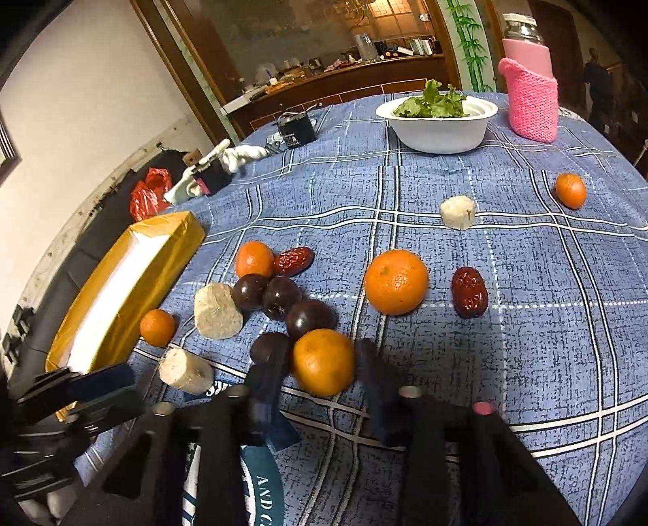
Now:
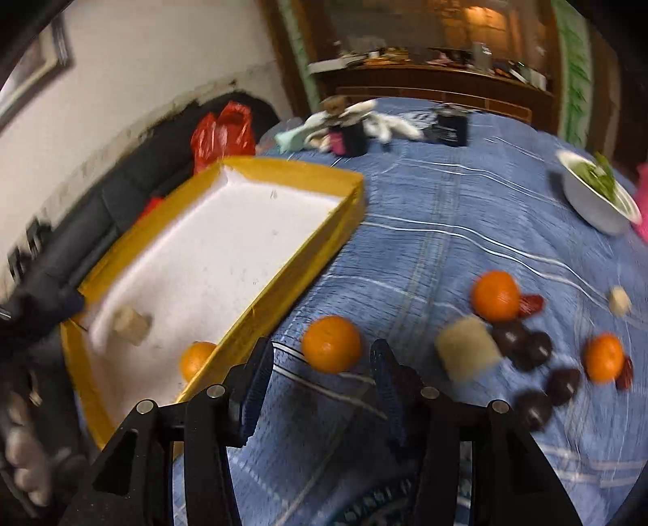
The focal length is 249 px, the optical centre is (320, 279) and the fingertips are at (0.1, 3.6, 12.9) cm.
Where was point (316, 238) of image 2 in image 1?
[152, 266]
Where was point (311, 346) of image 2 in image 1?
[142, 329]
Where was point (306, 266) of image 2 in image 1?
[150, 285]
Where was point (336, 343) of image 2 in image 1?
[153, 324]
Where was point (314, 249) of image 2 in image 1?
[153, 273]
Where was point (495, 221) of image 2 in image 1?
[291, 200]
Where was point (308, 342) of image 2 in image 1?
[142, 327]
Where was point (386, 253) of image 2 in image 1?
[203, 261]
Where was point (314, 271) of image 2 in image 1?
[162, 288]
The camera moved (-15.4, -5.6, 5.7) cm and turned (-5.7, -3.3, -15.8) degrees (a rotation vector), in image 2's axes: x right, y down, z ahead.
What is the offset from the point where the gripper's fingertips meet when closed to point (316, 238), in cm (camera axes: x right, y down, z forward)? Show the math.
Same point in image 1: (152, 266)
Lens distortion: too large to triangulate
Depth by eye ≈ 17.6 cm
Right of the camera = (x − centre x) × depth / focal length = (316 − 320) × 17.6 / 249 = -0.3 cm
Down from the camera = (y − centre y) × depth / focal length = (238 − 279) × 17.6 / 249 = -2.9 cm
From the fingertips = (right, down, depth) − fingertips = (-0.3, -2.9, 17.6) − (0.1, 3.6, 12.9) = (-0.4, -6.5, 4.7) cm
Between the fingers? no
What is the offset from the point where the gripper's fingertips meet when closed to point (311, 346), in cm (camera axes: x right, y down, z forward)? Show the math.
Same point in image 1: (142, 329)
Lens distortion: too large to triangulate
Depth by eye ≈ 14.0 cm
Right of the camera = (x − centre x) × depth / focal length = (311 − 320) × 14.0 / 249 = -0.5 cm
Down from the camera = (y − centre y) × depth / focal length = (346 − 279) × 14.0 / 249 = 3.8 cm
From the fingertips = (right, down, depth) − fingertips = (-0.5, 3.8, 14.0) − (0.1, 3.6, 12.9) = (-0.6, 0.2, 1.1) cm
Between the fingers? maybe
